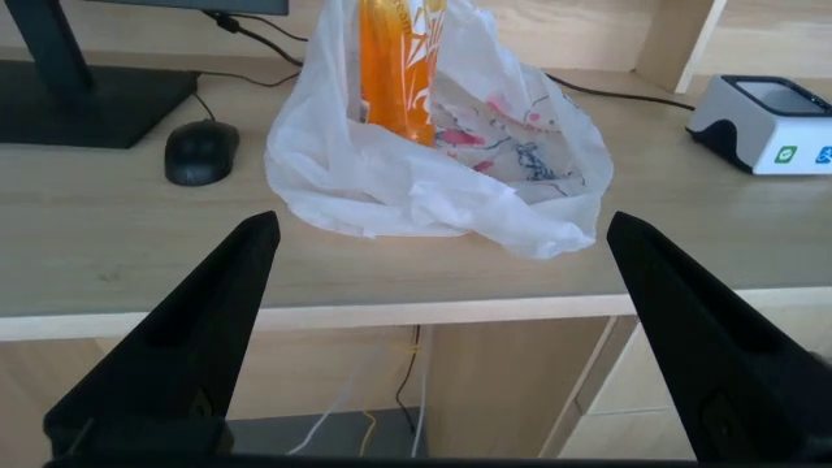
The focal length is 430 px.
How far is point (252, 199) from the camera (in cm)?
33.3
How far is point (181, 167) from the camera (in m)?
0.338
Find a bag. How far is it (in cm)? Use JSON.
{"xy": [377, 189], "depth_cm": 28.0}
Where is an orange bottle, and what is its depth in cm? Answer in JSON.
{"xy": [399, 21], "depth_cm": 30.7}
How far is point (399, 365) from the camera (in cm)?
101.3
